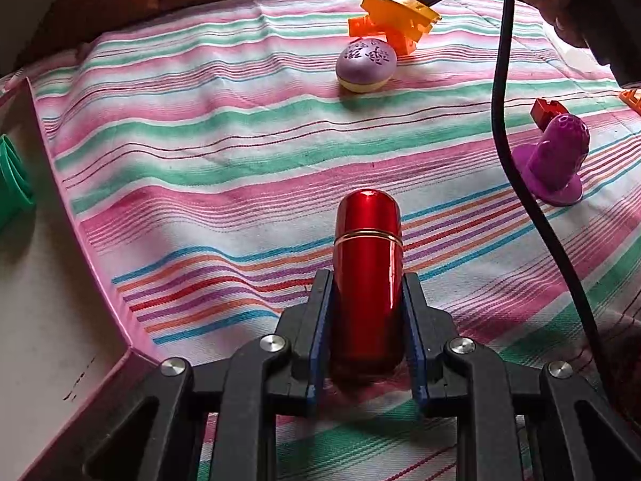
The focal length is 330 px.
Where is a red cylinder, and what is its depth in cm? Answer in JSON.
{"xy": [368, 233], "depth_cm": 11.8}
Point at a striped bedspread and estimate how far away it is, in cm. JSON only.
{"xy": [208, 144], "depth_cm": 17.0}
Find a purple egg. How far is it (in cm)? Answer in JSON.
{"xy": [368, 62], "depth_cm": 21.0}
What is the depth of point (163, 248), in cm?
11.5
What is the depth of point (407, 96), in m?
0.232
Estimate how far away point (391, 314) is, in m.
0.103
